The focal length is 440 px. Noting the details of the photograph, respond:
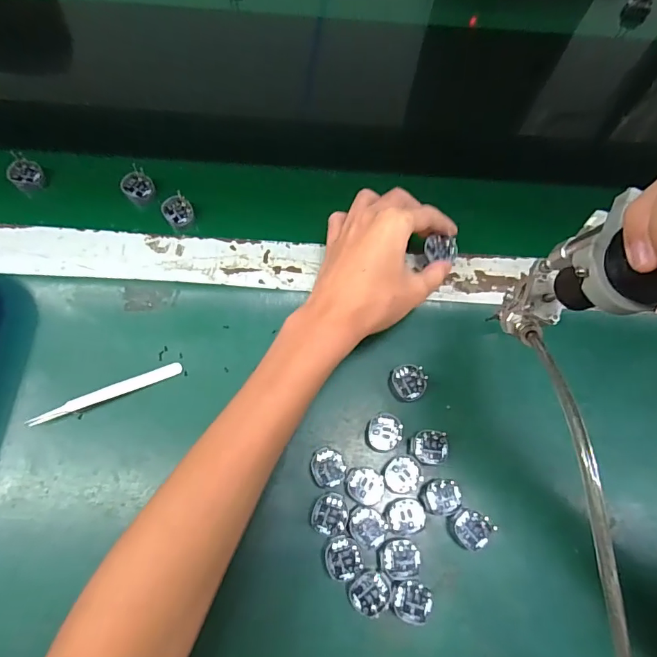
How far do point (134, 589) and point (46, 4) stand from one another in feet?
4.518

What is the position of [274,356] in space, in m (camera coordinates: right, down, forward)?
(-0.035, 0.018, 0.289)

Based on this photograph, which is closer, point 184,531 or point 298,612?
point 184,531

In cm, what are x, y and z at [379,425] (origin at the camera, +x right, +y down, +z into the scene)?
(3.9, 7.4, 33.6)

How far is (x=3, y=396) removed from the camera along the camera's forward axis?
1.142 ft

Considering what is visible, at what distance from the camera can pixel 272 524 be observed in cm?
30.8

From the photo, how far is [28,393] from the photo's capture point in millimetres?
347

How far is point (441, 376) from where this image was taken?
35.6cm

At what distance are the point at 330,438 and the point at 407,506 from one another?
73 millimetres

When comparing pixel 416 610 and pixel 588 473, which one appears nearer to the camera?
pixel 588 473

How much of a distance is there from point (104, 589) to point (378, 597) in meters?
0.170

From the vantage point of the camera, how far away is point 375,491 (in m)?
0.321

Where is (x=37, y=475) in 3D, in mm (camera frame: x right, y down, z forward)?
(-211, 106, 319)

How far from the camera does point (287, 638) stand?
0.949ft

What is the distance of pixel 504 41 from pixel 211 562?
719 millimetres

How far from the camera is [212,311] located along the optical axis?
367 mm

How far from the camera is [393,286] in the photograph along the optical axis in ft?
0.984

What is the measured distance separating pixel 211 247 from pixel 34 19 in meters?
1.143

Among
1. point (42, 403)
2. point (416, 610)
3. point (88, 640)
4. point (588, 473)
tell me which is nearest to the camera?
point (588, 473)

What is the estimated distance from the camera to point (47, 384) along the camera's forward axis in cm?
34.8

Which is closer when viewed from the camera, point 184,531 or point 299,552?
point 184,531

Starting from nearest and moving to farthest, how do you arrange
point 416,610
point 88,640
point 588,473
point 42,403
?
1. point 588,473
2. point 88,640
3. point 416,610
4. point 42,403

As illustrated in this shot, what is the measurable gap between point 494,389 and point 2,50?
1.372 m
